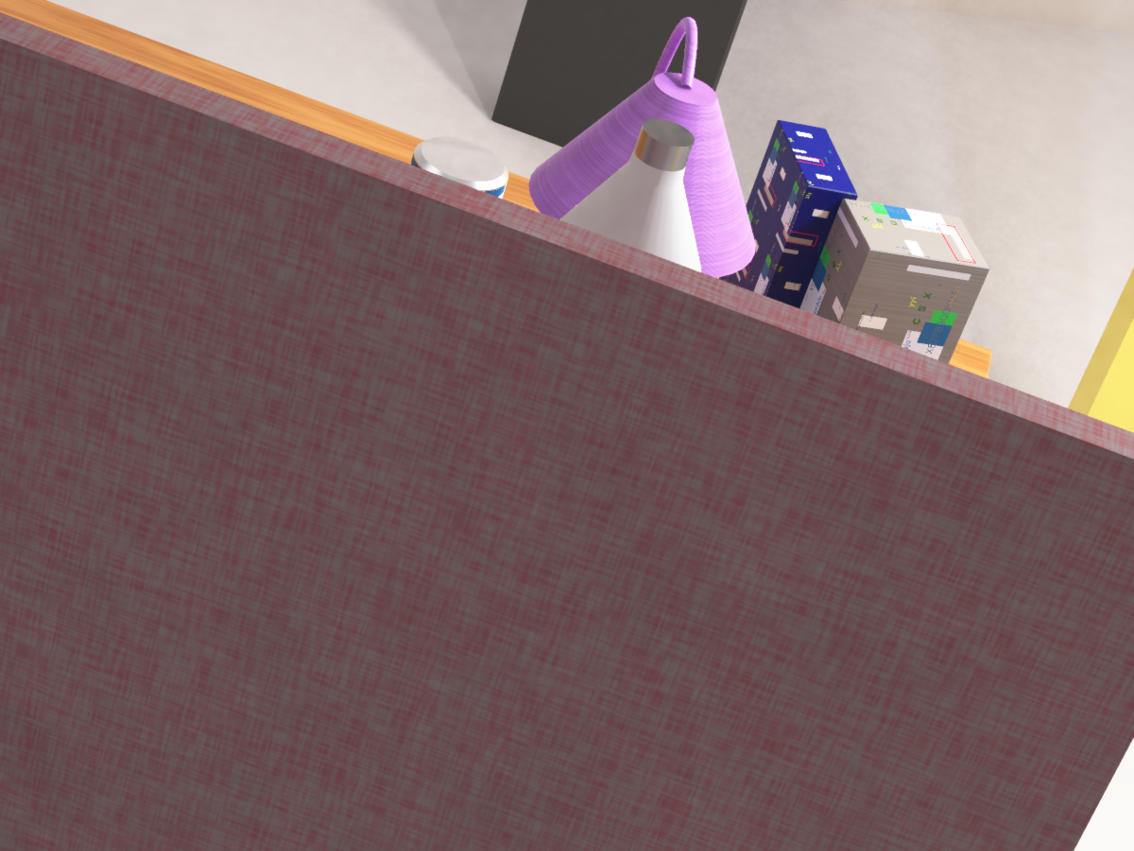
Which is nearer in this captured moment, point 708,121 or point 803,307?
point 708,121

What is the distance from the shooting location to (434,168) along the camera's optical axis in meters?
1.723

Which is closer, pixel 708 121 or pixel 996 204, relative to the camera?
pixel 708 121

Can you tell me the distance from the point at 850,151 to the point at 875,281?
262.2 cm

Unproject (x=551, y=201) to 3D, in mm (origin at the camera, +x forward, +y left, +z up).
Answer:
(1588, 10, 137)

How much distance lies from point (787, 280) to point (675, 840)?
2.438 ft

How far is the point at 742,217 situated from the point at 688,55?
106 millimetres

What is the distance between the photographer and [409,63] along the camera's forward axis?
4112 millimetres

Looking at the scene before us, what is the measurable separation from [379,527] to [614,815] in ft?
0.545

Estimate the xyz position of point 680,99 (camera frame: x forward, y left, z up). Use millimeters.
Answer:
(1565, -69, 197)

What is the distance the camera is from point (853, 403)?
3.257 feet

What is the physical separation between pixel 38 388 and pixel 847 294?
781 mm

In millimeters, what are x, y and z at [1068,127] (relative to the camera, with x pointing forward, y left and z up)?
(4658, -902, 536)

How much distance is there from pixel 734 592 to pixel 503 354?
0.137 m

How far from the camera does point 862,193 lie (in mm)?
4191

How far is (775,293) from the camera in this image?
180.1 cm

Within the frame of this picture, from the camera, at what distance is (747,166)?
4.152 metres

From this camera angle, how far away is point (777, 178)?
1.812 m

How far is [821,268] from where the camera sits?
178.3 cm

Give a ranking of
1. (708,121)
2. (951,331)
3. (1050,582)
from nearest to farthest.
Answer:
1. (1050,582)
2. (708,121)
3. (951,331)

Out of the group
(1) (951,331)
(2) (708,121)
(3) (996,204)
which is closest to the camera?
(2) (708,121)

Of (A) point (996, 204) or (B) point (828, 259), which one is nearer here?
(B) point (828, 259)

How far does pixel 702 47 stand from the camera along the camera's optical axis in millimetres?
3888
